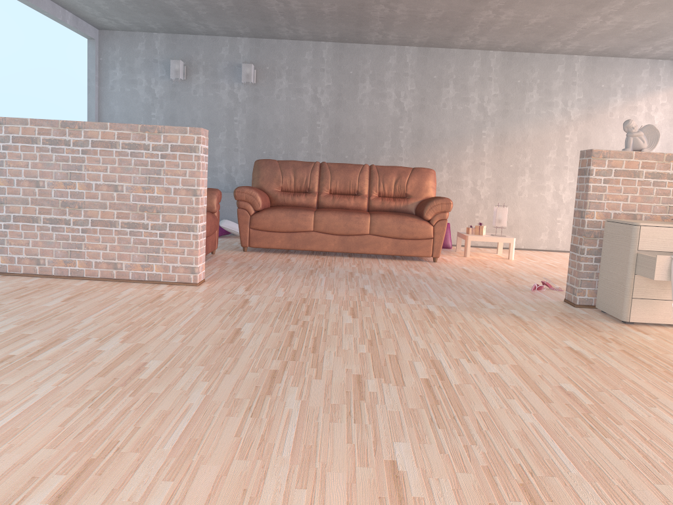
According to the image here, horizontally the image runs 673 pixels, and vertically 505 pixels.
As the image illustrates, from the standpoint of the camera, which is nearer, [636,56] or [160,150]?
[160,150]

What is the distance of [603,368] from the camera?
2582 millimetres

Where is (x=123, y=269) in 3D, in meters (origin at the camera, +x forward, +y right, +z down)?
(3.95, -1.44, 0.12)

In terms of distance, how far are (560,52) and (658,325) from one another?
470 cm

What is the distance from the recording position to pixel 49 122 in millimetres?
3835

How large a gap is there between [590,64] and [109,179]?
19.9 ft

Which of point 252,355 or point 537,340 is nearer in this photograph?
point 252,355

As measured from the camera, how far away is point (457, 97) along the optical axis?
24.1 ft

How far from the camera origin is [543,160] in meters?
7.42

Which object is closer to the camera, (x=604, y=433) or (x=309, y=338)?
(x=604, y=433)

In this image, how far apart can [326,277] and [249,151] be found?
3.37 metres

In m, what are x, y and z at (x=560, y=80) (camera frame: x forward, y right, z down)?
(7.30, 2.80, -2.15)

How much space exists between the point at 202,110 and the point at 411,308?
485 cm

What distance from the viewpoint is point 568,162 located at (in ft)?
24.3

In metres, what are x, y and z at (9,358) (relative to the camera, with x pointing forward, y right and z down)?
(2.29, -1.28, 0.41)

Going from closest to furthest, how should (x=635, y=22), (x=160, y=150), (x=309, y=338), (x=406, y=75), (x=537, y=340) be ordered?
(x=309, y=338) → (x=537, y=340) → (x=160, y=150) → (x=635, y=22) → (x=406, y=75)

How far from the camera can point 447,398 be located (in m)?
2.11

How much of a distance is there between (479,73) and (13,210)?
5.57 metres

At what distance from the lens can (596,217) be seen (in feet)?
12.7

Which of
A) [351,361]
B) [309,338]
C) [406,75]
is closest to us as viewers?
[351,361]

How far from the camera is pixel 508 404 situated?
209 centimetres

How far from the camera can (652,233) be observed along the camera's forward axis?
134 inches

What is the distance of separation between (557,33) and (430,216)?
8.35 feet
